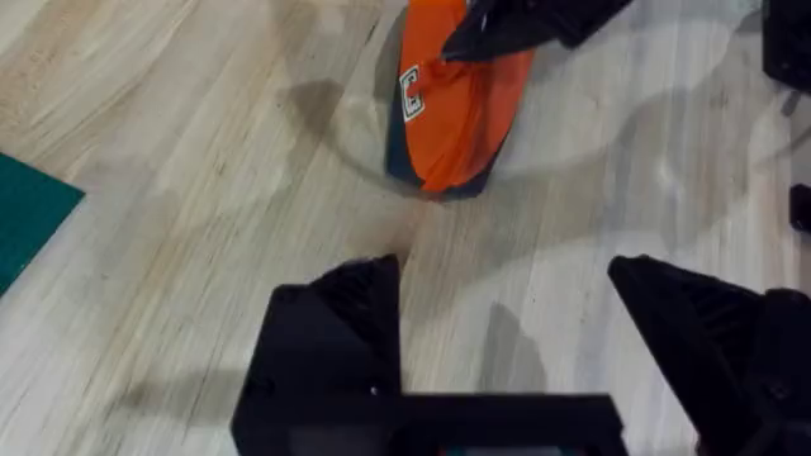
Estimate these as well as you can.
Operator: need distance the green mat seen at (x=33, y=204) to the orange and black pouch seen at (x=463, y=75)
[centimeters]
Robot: 28.4 cm.
